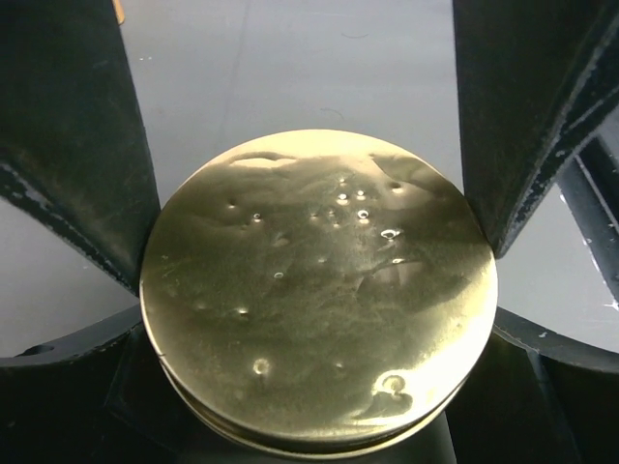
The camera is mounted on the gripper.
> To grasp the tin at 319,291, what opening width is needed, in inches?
3.0 in
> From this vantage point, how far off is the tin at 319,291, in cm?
8.1 cm
